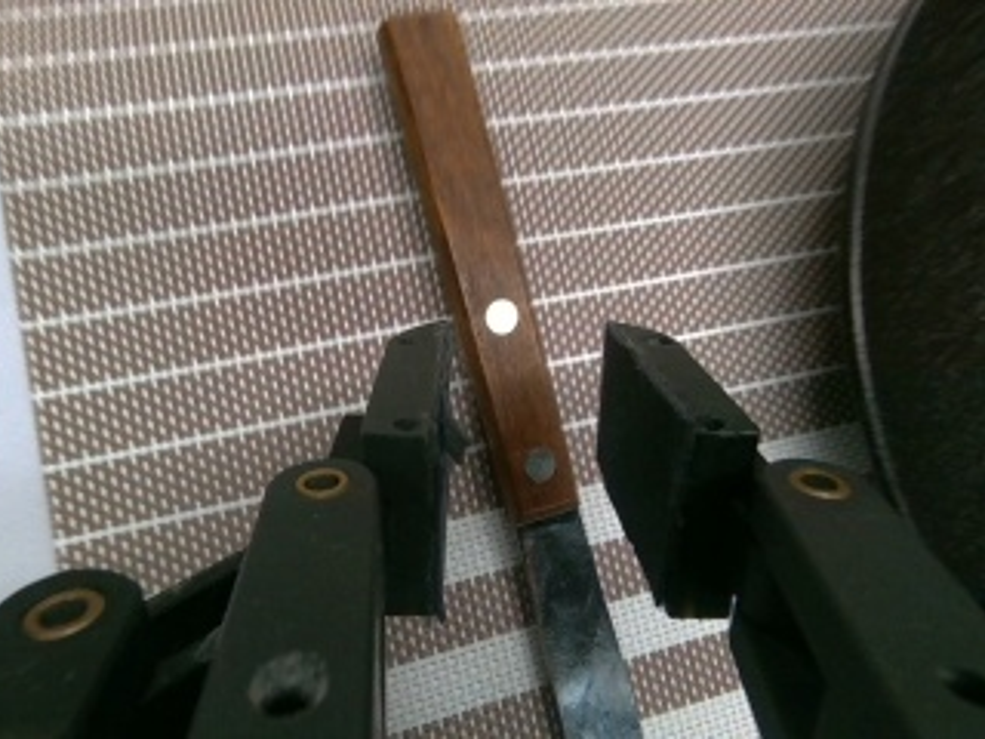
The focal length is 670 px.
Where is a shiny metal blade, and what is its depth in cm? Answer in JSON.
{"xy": [580, 638], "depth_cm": 12.1}
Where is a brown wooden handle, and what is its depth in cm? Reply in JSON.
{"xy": [429, 72], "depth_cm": 12.7}
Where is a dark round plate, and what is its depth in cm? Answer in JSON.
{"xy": [983, 183], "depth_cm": 13.9}
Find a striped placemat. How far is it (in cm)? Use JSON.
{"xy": [226, 272], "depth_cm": 12.6}
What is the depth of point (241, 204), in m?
0.13
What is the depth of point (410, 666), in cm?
12.1
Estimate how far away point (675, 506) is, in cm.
7.8
